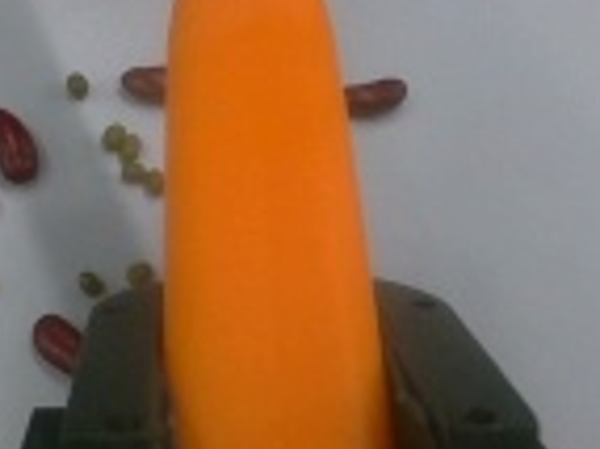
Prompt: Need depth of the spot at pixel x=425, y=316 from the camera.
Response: 9.6 cm.

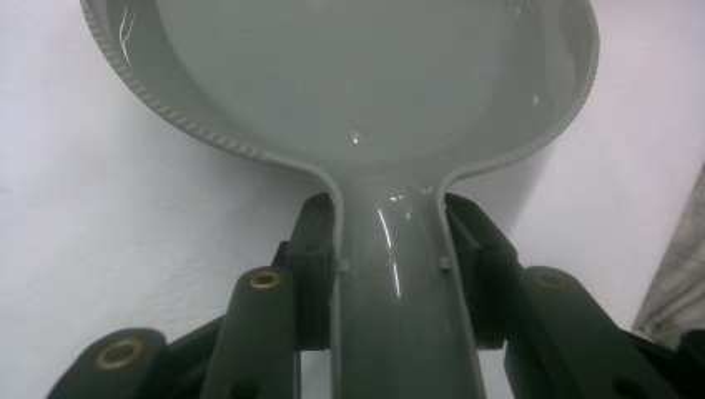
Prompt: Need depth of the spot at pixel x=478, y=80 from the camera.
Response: 14.3 cm.

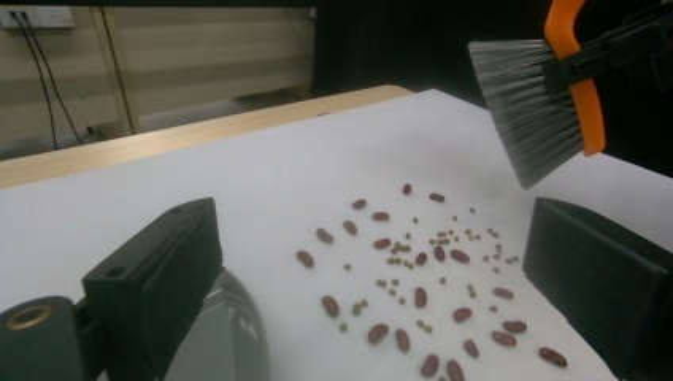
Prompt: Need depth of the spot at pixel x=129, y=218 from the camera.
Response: 29.1 cm.

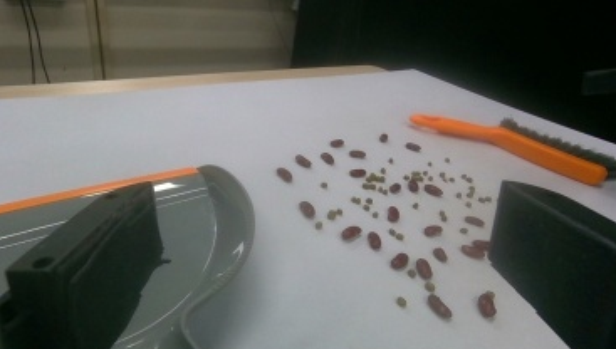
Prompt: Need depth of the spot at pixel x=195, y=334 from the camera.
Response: 16.8 cm.

